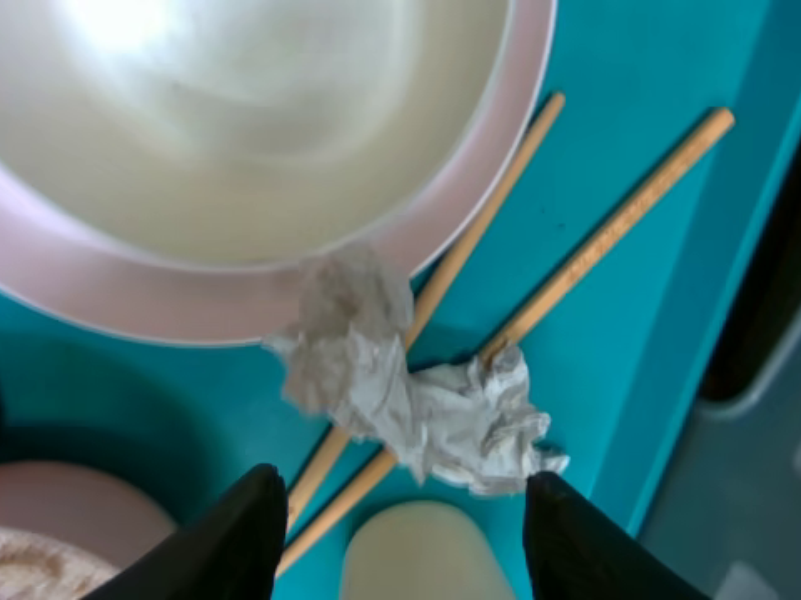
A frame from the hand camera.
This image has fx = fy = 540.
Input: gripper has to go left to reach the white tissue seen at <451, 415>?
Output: no
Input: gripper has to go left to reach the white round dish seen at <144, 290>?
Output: yes
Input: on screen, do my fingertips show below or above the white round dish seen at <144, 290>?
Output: below
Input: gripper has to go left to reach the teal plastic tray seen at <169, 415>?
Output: yes
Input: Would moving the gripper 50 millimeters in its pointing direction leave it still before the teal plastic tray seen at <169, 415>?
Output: yes
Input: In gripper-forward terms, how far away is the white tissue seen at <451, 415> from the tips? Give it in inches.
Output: about 2.9 inches
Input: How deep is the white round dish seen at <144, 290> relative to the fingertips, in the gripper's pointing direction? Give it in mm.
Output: about 74 millimeters
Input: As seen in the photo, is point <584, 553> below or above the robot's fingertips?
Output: below
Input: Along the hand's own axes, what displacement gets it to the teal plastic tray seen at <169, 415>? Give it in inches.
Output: left by 3.2 inches, down by 1.8 inches, forward by 3.1 inches
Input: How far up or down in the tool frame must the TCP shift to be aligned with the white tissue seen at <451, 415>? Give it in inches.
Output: down by 1.6 inches
